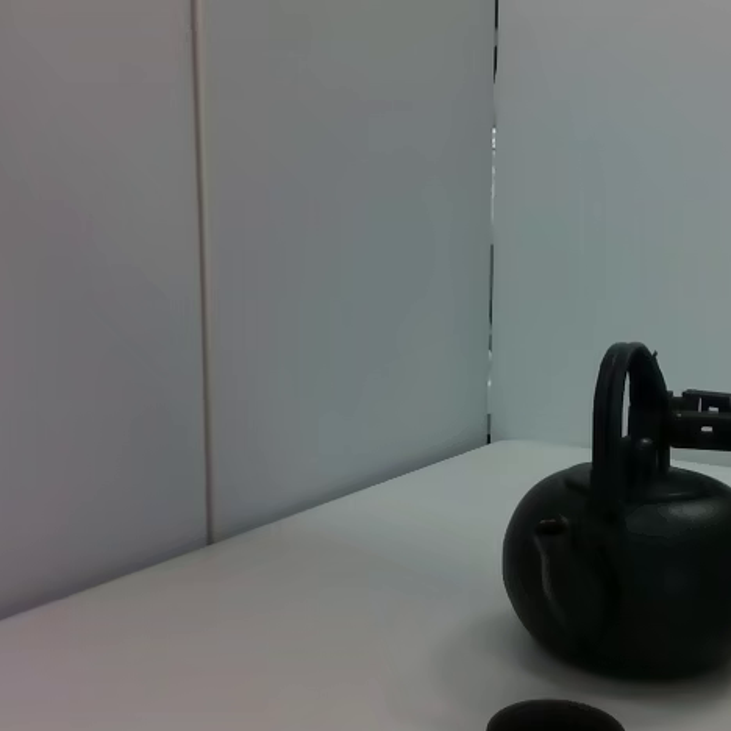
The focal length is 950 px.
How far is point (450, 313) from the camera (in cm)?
91.7
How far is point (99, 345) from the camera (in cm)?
56.3
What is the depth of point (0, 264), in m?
0.505
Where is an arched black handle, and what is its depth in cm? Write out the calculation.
Location: (636, 459)
Endpoints: (629, 482), (634, 343)
Size in the image = √((634 - 629)² + (482 - 343)²) = 139 px
Physical size ≈ 6.8 cm
Depth = focal length · physical size / size in the image = 950 · 6.8 / 139 = 46.5 cm
